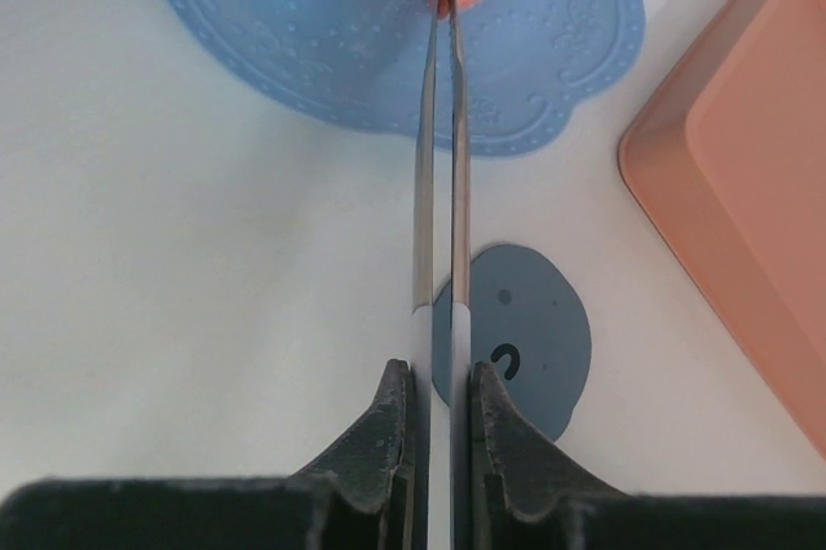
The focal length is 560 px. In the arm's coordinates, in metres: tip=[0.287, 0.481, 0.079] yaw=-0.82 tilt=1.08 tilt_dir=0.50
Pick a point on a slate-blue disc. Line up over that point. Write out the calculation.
Slate-blue disc: at (535, 336)
Going straight down, the gripper lands at: (369, 376)
Gap right in the image: about 0.076 m
Gap up in the image: about 0.018 m
Image right, in the arm's axes = (cos(yaw), sin(yaw)) = (cos(-0.82), sin(-0.82)) = (0.682, -0.731)
Image up, in the arm's axes = (-sin(yaw), cos(yaw)) = (0.731, 0.682)
Move = gap right * image right + gap up * image up = 0.076 * (0.682, -0.731) + 0.018 * (0.731, 0.682) = (0.065, -0.043) m
Target = tip + move = (0.287, 0.481) + (0.065, -0.043) = (0.352, 0.438) m
Distance to move = sqrt(0.065^2 + (-0.043)^2) = 0.078 m
Already lined up (within 0.02 m)? 0.078 >= 0.02, so no
